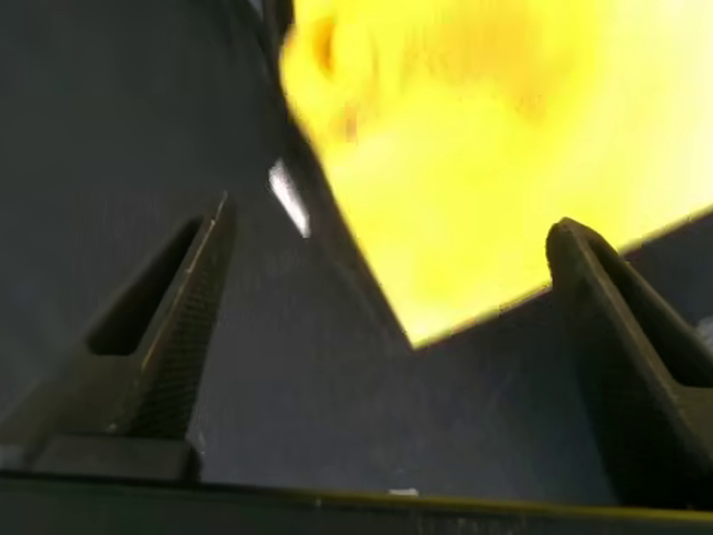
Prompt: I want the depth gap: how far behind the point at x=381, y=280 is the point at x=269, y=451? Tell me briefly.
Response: Approximately 3.5 cm.

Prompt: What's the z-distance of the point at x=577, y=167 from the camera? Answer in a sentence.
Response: It's 18.4 cm away.

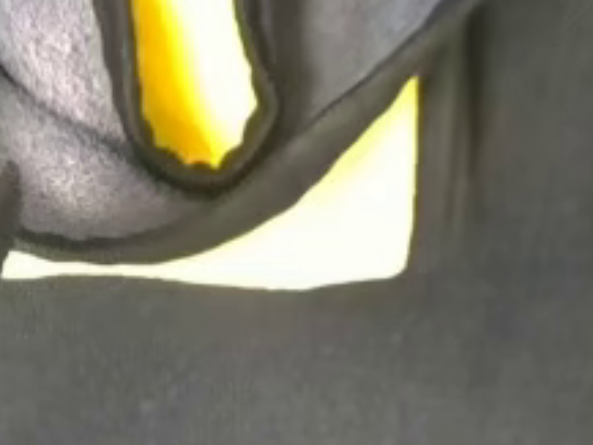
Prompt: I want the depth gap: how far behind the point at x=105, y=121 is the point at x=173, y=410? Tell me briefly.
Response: Approximately 4.9 cm.

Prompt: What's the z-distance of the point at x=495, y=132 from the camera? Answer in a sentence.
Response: It's 23.2 cm away.

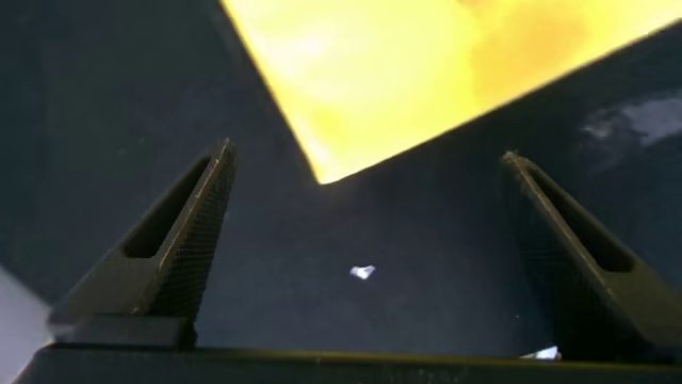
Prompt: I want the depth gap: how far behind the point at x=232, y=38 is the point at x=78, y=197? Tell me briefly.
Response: Approximately 5.1 cm.

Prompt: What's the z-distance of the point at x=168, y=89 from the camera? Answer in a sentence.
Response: It's 20.2 cm away.

